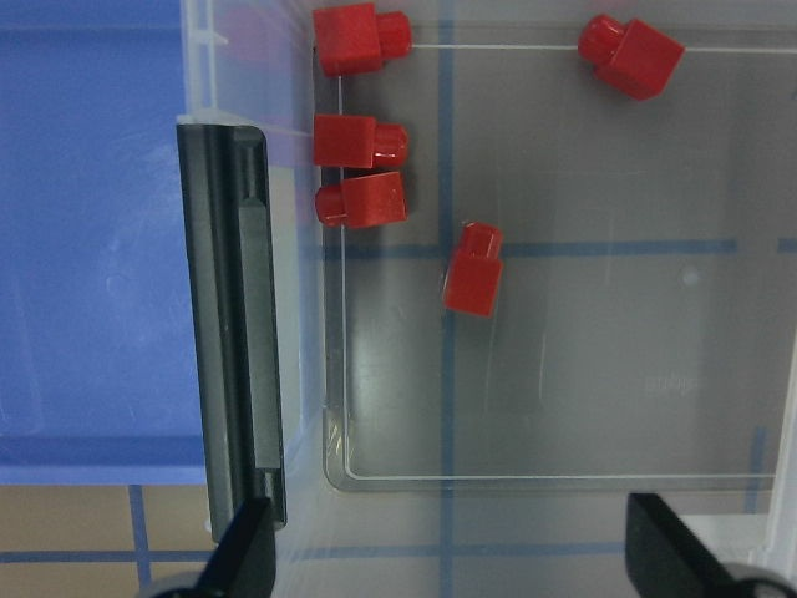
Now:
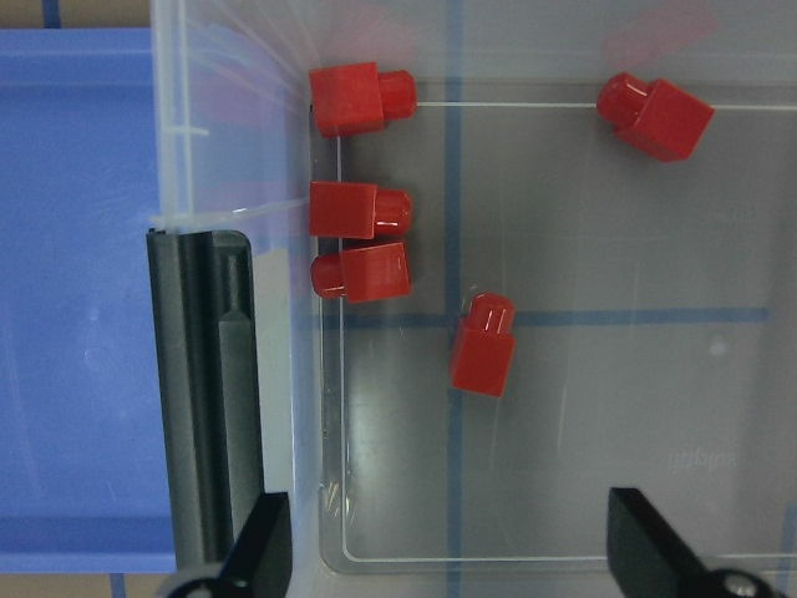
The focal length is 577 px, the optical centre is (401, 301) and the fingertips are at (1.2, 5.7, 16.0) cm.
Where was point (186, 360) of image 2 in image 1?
[210, 236]
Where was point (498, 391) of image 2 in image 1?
[488, 311]
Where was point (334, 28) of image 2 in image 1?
out of view
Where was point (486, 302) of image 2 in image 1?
[476, 228]
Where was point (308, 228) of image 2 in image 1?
[312, 158]
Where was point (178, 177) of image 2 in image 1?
[204, 78]
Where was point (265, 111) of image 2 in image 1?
[274, 42]
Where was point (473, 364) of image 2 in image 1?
[465, 286]
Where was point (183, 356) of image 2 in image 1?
[208, 233]
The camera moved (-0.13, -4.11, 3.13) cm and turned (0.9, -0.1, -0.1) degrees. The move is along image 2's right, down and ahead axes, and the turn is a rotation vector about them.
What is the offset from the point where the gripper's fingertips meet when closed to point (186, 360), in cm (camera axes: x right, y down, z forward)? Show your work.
Same point in image 1: (210, 236)
Lens distortion: small
Corrected for the turn = (210, 236) rotated by (-0.9, 0.1, 0.1) degrees = (212, 245)
Parallax in y = 245 - 360 = -115 px
Pixels from centre = 245 - 301 = -56 px
Depth = (focal length × move down - pixels from centre × move ahead) / parallax = (577 × (-4.11) - (-56) × 3.13) / (-115) = (-2371.47 - (-175.28)) / (-115) = -2196.19 / (-115) = 19.1 cm
Right of the camera = (x - centre x) × depth / focal length = (186 - 401) × 19.1 / 577 = -7.1 cm
Down from the camera = (y - centre y) × depth / focal length = (360 - 301) × 19.1 / 577 = 2.0 cm
Offset = (right, down, depth) - fingertips = (-7.1, 2.0, 19.1) - (1.2, 5.7, 16.0) = (-8.3, -3.7, 3.1) cm
Between the fingers? no
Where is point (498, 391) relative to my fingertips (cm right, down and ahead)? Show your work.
Same point in image 1: (488, 311)
Lens distortion: small
Corrected for the turn = (488, 311) rotated by (-0.9, 0.1, 0.1) degrees = (489, 320)
Parallax in y = 320 - 391 = -71 px
Pixels from centre = 320 - 301 = 19 px
Depth = (focal length × move down - pixels from centre × move ahead) / parallax = (577 × (-4.11) - 19 × 3.13) / (-71) = (-2371.47 - 59.47) / (-71) = -2430.94 / (-71) = 34.2 cm
Right of the camera = (x - centre x) × depth / focal length = (498 - 401) × 34.2 / 577 = 5.7 cm
Down from the camera = (y - centre y) × depth / focal length = (391 - 301) × 34.2 / 577 = 5.3 cm
Offset = (right, down, depth) - fingertips = (5.7, 5.3, 34.2) - (1.2, 5.7, 16.0) = (4.5, -0.4, 18.2) cm
Between the fingers? no
